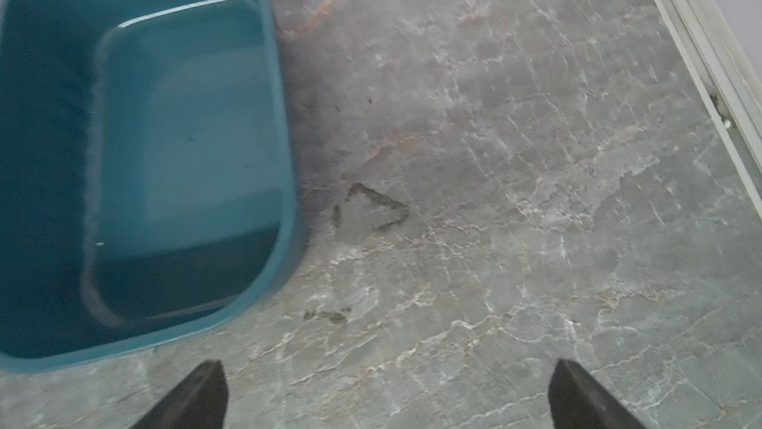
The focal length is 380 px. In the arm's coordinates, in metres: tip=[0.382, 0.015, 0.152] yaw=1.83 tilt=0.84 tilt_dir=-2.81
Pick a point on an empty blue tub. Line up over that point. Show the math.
Empty blue tub: pixel (132, 144)
Going straight down, the gripper lands at: (402, 348)
Error right in the image ≈ -0.185 m
Error up in the image ≈ 0.122 m
Image right, in the arm's axes = (cos(yaw), sin(yaw)) = (cos(1.83), sin(1.83)) = (-0.256, 0.967)
Image up, in the arm's axes = (-sin(yaw), cos(yaw)) = (-0.967, -0.256)
Move = error right * image right + error up * image up = -0.185 * (-0.256, 0.967) + 0.122 * (-0.967, -0.256) = (-0.071, -0.210) m
New position = tip + move = (0.382, 0.015) + (-0.071, -0.210) = (0.311, -0.195) m
Length of the move = sqrt((-0.071)^2 + (-0.210)^2) = 0.222 m
Lined up before moving (within 0.02 m)? 0.222 >= 0.02, so no
